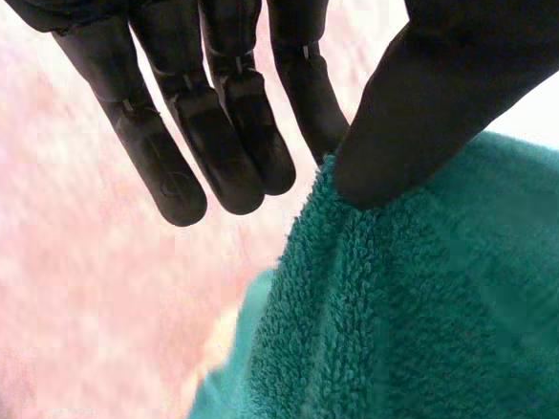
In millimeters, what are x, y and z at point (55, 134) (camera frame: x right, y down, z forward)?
(-279, -94, 469)

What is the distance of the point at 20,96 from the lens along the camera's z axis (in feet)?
1.51

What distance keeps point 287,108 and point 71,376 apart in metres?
0.46

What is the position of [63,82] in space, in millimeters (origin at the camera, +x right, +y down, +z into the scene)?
(-272, -160, 474)

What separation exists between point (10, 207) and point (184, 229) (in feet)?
0.68

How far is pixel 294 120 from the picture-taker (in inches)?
22.28

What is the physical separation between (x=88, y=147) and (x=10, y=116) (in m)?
0.09

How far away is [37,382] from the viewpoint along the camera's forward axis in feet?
1.48

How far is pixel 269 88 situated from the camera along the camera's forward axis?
557mm

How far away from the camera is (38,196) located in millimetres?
461

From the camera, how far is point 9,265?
44.8 cm

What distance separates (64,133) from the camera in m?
0.47

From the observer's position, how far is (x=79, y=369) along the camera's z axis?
0.47m

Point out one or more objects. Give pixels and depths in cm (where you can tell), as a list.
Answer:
- pink cloth (71, 297): 46.7 cm
- teal towel (436, 324)

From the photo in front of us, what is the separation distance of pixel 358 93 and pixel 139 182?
363 millimetres
